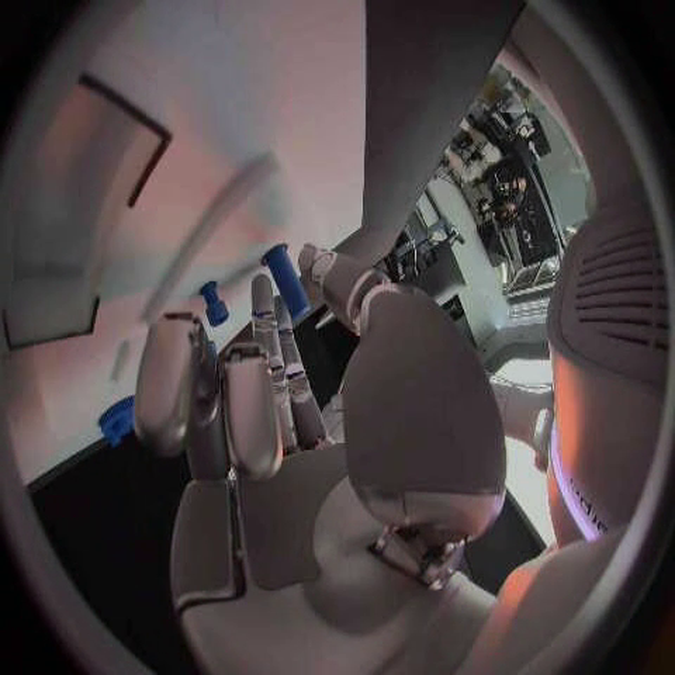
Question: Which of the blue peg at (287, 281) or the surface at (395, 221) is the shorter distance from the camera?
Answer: blue peg at (287, 281)

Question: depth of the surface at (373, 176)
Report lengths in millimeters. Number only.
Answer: 139

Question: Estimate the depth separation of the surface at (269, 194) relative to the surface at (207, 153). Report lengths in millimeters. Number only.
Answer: 40

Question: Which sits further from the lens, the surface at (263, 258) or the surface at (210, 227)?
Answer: surface at (263, 258)

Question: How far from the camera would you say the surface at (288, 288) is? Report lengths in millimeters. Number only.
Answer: 122

